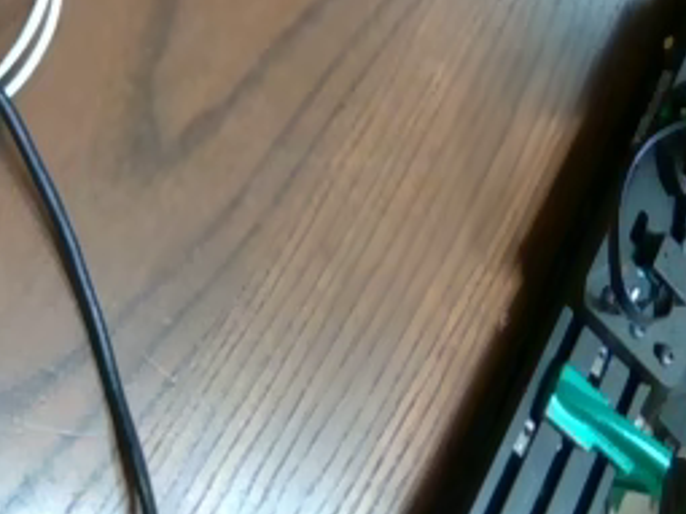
### How far into the scene is point [52, 270], counting from the camera? Measure in inches. Reply in plain English.
It's roughly 10.0 inches from the lens.

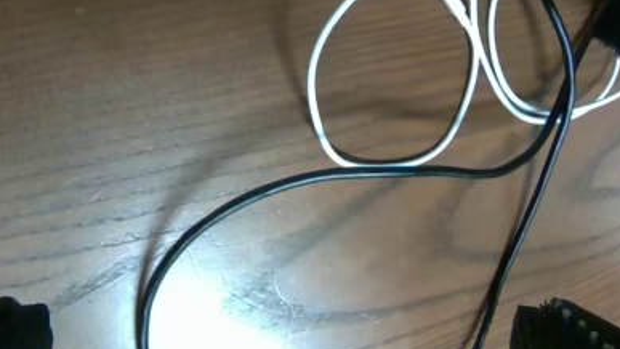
### How far into the scene is point [588, 224], counting from the camera? Measure in inches. Reply in plain English.
It's roughly 12.1 inches from the lens.

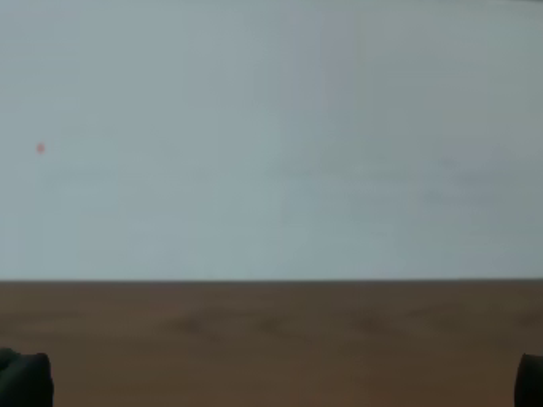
### How far into the scene is point [500, 180], counting from the camera? Measure in inches. Reply in plain English.
It's roughly 26.2 inches from the lens.

